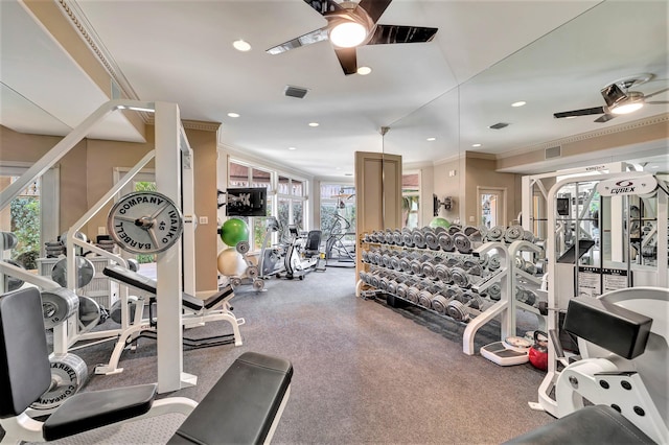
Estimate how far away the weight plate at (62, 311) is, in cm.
174.5
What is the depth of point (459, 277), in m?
2.781
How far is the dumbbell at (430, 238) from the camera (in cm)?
316.4
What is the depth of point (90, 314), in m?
2.451
